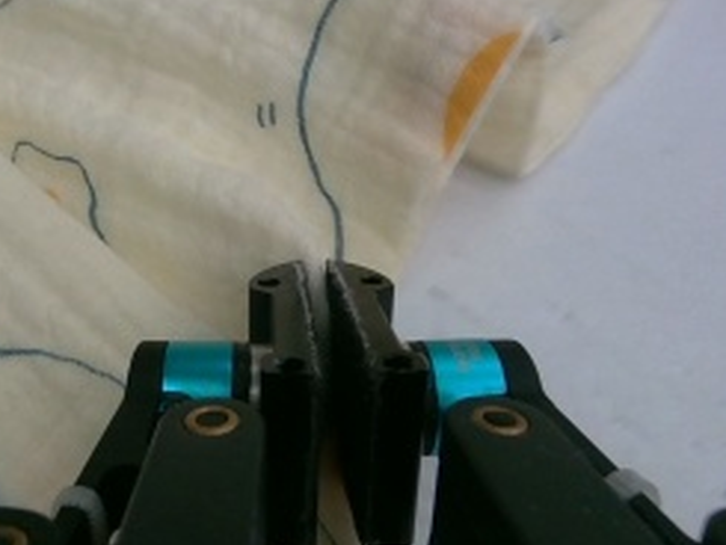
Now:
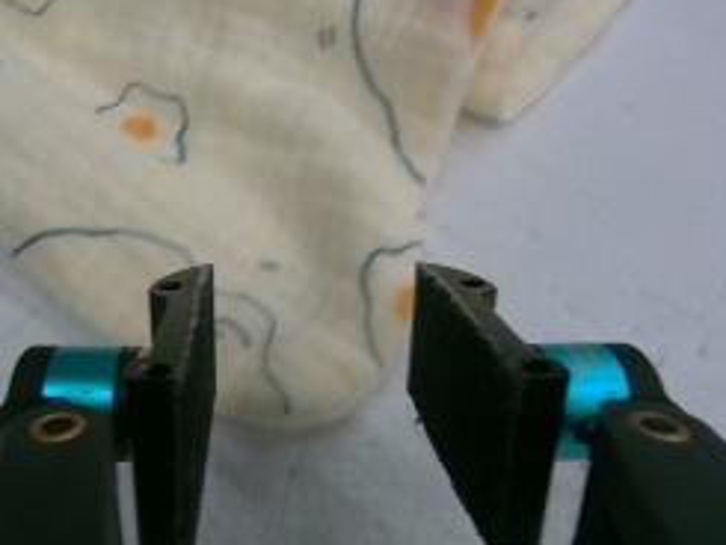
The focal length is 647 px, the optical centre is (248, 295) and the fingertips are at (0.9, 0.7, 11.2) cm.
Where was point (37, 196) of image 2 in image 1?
out of view
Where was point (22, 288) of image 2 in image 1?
out of view
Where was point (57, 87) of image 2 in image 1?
out of view
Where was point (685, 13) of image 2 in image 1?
[724, 34]
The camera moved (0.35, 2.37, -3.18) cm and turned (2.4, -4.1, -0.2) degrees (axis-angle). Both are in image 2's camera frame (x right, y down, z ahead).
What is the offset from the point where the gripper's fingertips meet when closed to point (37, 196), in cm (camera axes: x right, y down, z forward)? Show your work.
In image 1: out of view, so can't triangulate
Depth ≈ 12.8 cm
Right of the camera = (x - centre x) * depth / focal length = (37 - 248) * 12.8 / 647 = -4.2 cm
Down from the camera = (y - centre y) * depth / focal length = (196 - 295) * 12.8 / 647 = -2.0 cm
From the fingertips = (right, down, depth) - fingertips = (-4.2, -2.0, 12.8) - (0.9, 0.7, 11.2) = (-5.1, -2.7, 1.6) cm
Would closing now pinch that exact spot? no
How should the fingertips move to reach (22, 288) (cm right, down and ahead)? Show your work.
In image 1: out of view, so can't triangulate
Depth ≈ 14.0 cm
Right of the camera = (x - centre x) * depth / focal length = (22 - 248) * 14.0 / 647 = -4.9 cm
Down from the camera = (y - centre y) * depth / focal length = (288 - 295) * 14.0 / 647 = -0.2 cm
From the fingertips = (right, down, depth) - fingertips = (-4.9, -0.2, 14.0) - (0.9, 0.7, 11.2) = (-5.8, -0.9, 2.8) cm
Would closing now pinch that exact spot? no
